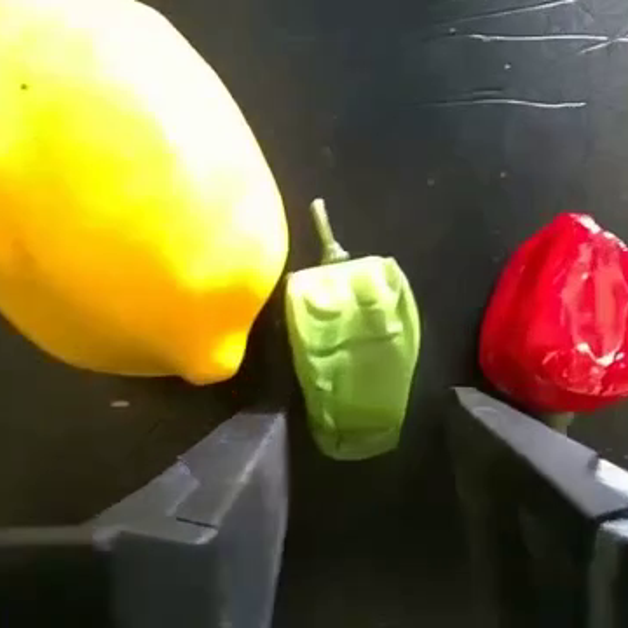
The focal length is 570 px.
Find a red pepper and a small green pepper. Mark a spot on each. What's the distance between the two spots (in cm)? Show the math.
Red pepper: pixel (569, 325), depth ≈ 10.4 cm
Small green pepper: pixel (353, 316), depth ≈ 9.3 cm
Difference in the image plane ≈ 4.0 cm
Depth difference = 10.4 − 9.3 = 1.1 cm
Straight-line distance = √(difference in the image plane² + depth difference²) = √(4.0² + 1.1²) = 4.1 cm
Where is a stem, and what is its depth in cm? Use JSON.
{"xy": [325, 227], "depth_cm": 12.0}
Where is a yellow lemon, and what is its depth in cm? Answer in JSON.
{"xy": [81, 157], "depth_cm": 7.3}
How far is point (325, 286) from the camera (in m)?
0.094
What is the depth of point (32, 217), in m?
0.075
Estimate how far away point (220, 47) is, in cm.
12.8
